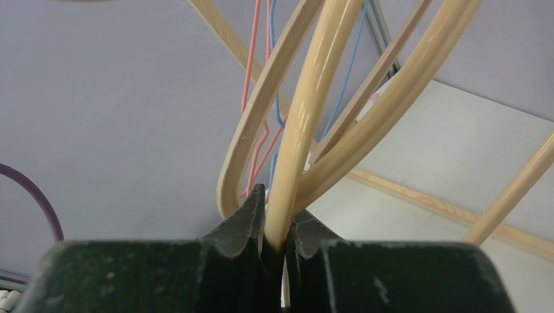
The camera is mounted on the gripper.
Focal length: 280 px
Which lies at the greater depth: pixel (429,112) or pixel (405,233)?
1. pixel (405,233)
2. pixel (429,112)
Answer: 2
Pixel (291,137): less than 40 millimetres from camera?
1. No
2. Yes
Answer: 1
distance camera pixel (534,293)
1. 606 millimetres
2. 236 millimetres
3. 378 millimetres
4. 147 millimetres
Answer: 3
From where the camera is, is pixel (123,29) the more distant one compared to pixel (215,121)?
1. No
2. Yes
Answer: 1
